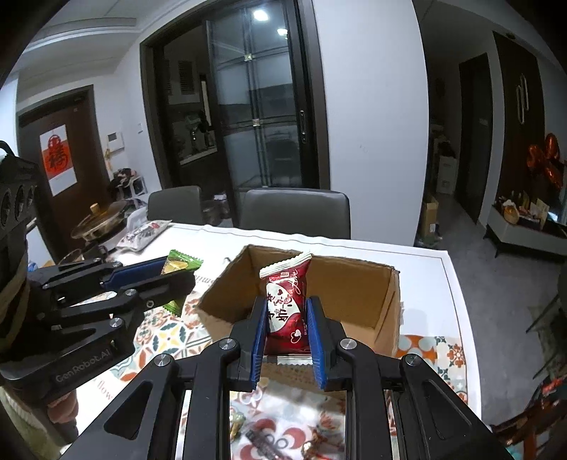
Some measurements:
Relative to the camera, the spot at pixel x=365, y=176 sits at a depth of 120.9 centimeters.
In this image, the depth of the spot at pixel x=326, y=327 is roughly 9.1 centimeters.
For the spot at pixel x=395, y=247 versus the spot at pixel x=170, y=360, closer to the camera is the spot at pixel x=170, y=360.
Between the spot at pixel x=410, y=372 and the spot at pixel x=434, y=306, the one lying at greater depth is the spot at pixel x=434, y=306.
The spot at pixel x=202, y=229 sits 76.4 centimeters from the camera.
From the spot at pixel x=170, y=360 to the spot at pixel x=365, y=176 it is 133.2 centimeters.
